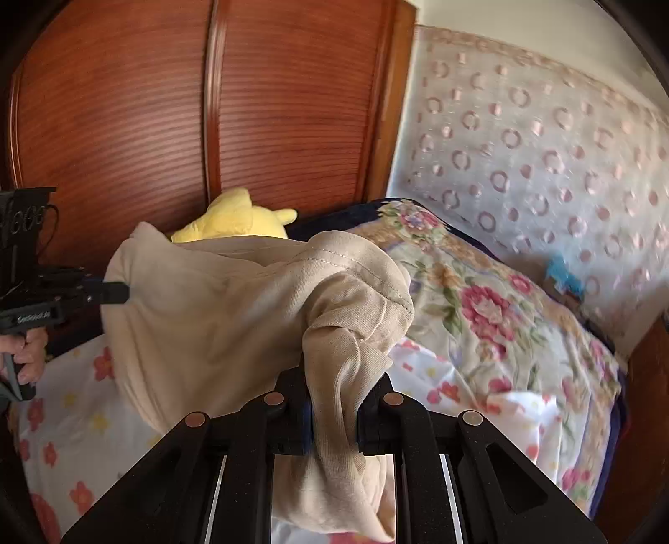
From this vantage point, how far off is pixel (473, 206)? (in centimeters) 152.6
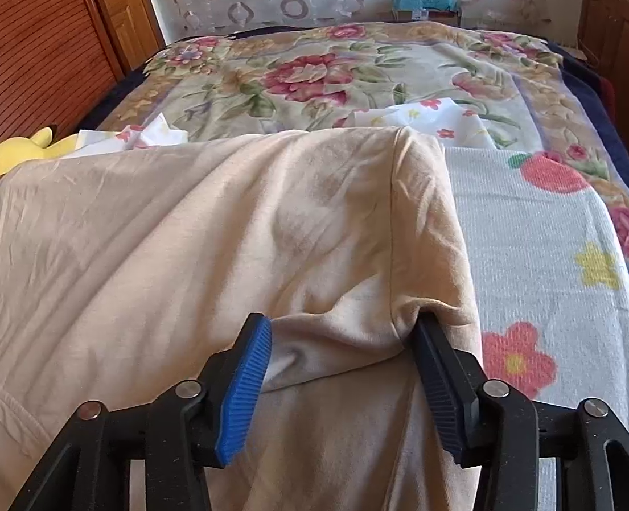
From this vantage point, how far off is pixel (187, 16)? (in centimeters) 165.4
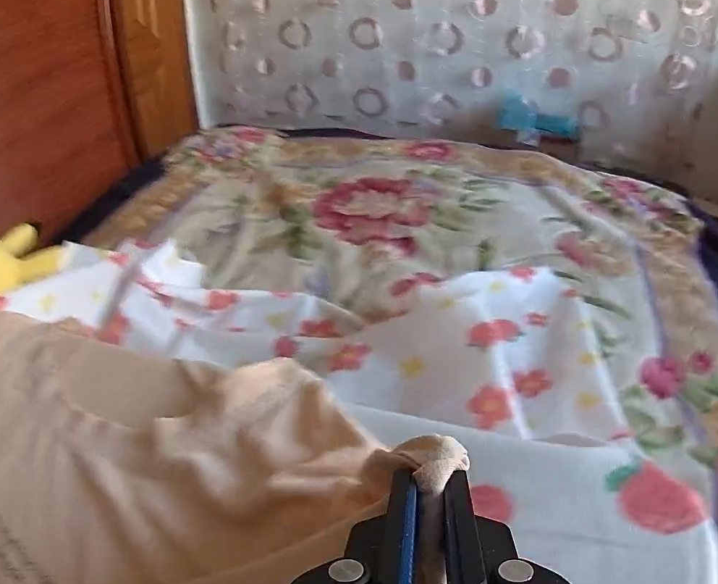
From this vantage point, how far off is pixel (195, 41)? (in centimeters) 176.3
